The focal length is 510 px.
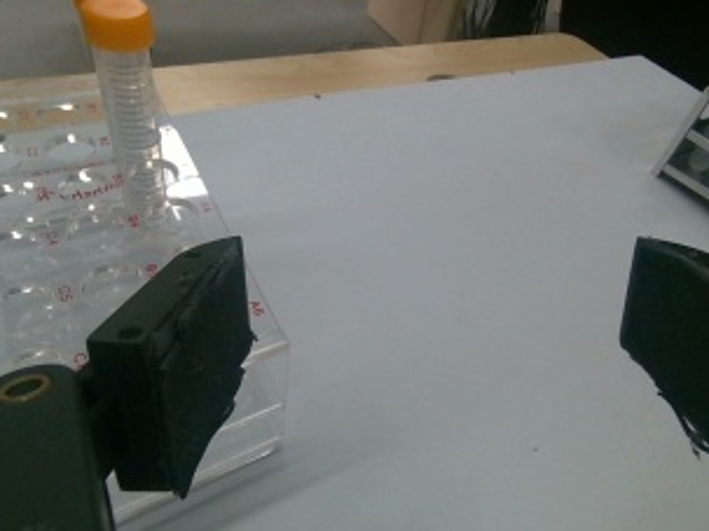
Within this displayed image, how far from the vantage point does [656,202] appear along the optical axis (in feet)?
1.16

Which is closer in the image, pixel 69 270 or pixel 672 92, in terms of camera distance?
pixel 69 270

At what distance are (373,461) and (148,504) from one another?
81mm

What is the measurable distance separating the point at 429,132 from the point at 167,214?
0.24 m

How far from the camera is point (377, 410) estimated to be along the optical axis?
0.704 ft

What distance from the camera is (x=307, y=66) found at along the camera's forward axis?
1.490ft

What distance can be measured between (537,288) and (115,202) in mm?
211

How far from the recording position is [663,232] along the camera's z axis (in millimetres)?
329

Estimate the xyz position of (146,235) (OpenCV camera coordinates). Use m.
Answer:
(-0.069, -0.010, 0.171)

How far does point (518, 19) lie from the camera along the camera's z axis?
1.40 metres

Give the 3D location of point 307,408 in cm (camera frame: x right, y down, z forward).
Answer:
(-1.9, 5.9, 21.1)

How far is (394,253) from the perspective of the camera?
279mm

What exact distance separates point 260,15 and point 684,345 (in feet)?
7.56

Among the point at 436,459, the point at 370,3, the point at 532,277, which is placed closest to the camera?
the point at 436,459

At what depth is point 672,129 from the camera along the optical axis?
433mm

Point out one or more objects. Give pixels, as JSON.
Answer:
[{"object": "clear acrylic rack", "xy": [29, 214]}]

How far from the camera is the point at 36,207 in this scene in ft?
0.57

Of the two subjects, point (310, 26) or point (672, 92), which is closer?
point (672, 92)
